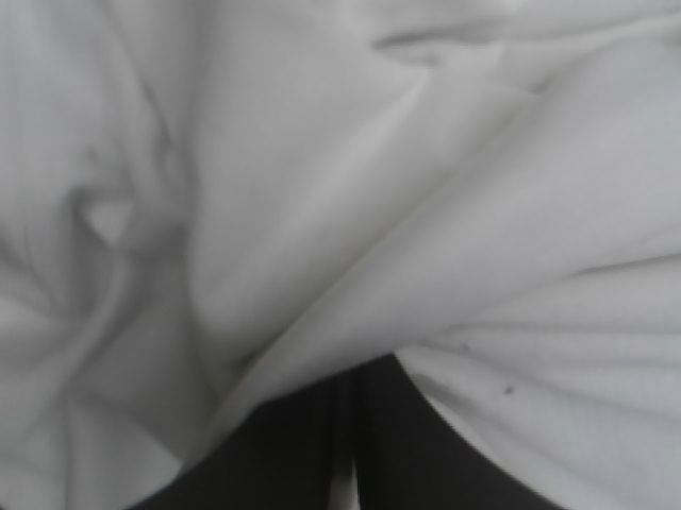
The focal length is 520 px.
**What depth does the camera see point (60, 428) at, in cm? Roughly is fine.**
14 cm

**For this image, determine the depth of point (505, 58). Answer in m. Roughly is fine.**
0.12 m

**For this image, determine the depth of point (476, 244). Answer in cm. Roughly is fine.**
11 cm

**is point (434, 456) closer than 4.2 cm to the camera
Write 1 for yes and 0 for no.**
0

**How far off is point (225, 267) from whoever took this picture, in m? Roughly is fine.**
0.12 m

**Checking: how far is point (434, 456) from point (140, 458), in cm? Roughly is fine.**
9 cm

